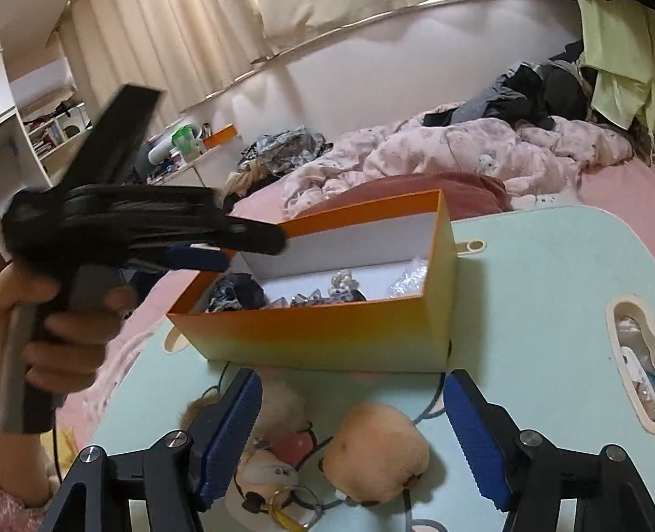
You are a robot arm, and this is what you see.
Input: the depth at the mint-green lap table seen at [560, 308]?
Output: 0.185 m.
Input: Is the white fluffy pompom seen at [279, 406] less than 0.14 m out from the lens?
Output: No.
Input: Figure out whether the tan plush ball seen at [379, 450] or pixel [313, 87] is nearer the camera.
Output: The tan plush ball seen at [379, 450].
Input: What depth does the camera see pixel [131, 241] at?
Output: 0.129 m.
